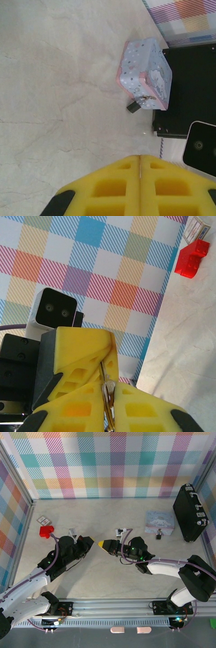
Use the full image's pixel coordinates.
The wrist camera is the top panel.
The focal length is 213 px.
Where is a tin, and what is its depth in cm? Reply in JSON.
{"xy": [144, 71], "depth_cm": 46.9}
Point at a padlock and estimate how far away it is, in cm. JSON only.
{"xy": [133, 106], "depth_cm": 53.8}
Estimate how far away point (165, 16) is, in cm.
76.8
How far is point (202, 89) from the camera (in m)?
0.63
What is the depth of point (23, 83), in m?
0.28
